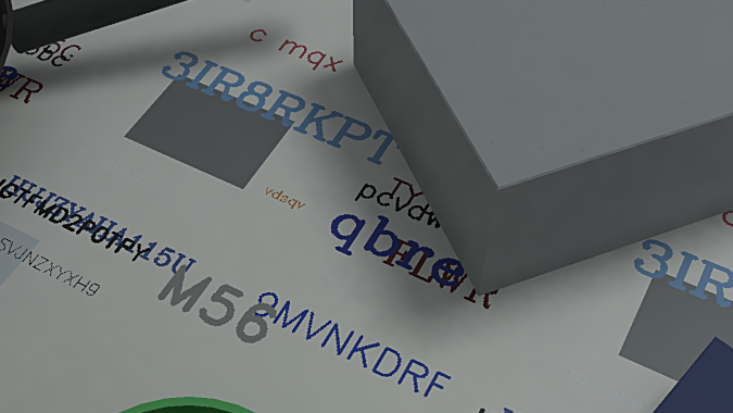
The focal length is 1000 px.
<question>Would you say the spot at (71, 371) sits under 20 cm away from the camera? Return a boolean.</question>
<answer>false</answer>
<question>Distance from camera to the spot at (504, 15): does it exceed 20 cm? Return a boolean.</question>
<answer>true</answer>
<question>Find the distance between the spot at (220, 391) and the camera. [centimeters] No need to be exact.</question>
<answer>about 43 cm</answer>
<question>If I'm looking through this camera, how far away is the spot at (348, 37) (centimeters)? No need to be exact.</question>
<answer>about 56 cm</answer>
<question>The spot at (258, 398) and the spot at (99, 20): which of them is farther from the lens?</question>
<answer>the spot at (99, 20)</answer>
<question>At what distance from the camera does the spot at (156, 383) appear (centimeters)? No need to be exact.</question>
<answer>about 43 cm</answer>
